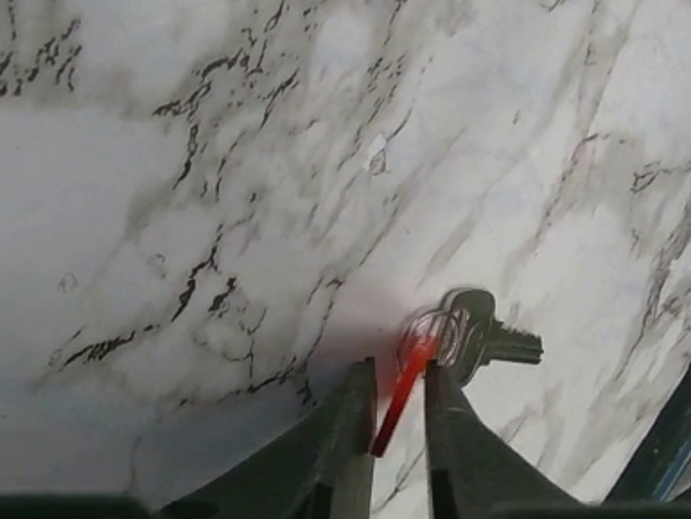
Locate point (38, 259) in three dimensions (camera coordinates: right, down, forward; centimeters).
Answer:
(-4.2, 0.0, 10.3)

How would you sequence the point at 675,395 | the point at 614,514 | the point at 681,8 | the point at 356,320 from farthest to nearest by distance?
the point at 675,395
the point at 681,8
the point at 356,320
the point at 614,514

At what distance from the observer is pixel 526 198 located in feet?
0.545

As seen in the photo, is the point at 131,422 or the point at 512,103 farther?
the point at 512,103

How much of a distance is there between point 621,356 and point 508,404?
62 millimetres

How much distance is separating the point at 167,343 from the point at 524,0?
95 mm

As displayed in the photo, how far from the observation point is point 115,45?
0.321 ft

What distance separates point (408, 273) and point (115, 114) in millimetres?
70

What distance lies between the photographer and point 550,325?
19.7 centimetres

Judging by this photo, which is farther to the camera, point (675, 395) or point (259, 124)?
point (675, 395)

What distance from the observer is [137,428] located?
0.124 meters

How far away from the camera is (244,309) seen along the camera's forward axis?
128 millimetres

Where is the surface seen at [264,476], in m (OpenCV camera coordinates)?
(-0.010, 0.027, 0.088)

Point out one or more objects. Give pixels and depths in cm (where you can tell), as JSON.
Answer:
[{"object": "red keyring tag", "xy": [399, 395]}, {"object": "silvery key", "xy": [474, 336], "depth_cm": 17.1}, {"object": "marble table", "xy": [122, 124], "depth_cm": 10.2}]

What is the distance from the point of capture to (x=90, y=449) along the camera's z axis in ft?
0.393

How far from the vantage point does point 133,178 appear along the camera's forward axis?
10.6 centimetres

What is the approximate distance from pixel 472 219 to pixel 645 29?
0.067 metres

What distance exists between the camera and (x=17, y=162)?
0.096 metres
